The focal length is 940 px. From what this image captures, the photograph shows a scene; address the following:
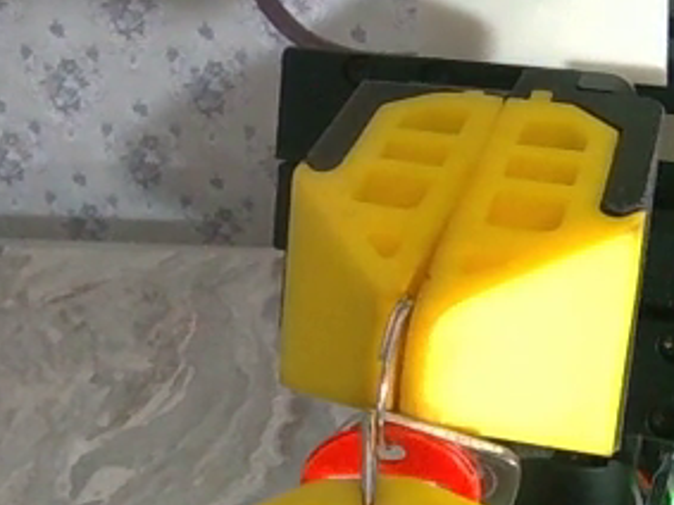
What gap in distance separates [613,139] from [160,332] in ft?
1.708

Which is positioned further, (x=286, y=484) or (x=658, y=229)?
(x=286, y=484)

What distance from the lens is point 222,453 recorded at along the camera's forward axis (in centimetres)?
53.8

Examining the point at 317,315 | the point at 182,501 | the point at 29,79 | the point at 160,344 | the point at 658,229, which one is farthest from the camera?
the point at 29,79

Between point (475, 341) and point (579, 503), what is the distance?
1.188 ft

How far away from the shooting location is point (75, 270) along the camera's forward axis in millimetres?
690

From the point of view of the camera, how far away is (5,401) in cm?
57.5

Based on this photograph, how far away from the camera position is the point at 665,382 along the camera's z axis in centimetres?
17.5

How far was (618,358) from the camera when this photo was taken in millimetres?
119

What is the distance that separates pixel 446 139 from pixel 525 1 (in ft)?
0.338

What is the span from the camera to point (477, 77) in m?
0.178

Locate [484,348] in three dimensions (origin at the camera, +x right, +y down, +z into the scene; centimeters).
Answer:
(1.7, 1.1, 10.9)

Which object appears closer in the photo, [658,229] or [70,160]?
[658,229]

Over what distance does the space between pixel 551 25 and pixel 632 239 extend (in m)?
0.127

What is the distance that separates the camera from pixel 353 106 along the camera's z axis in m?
0.154

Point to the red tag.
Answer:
(387, 453)

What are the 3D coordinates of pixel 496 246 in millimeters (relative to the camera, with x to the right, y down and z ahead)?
(19, -1, 114)

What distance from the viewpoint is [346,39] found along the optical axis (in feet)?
2.293
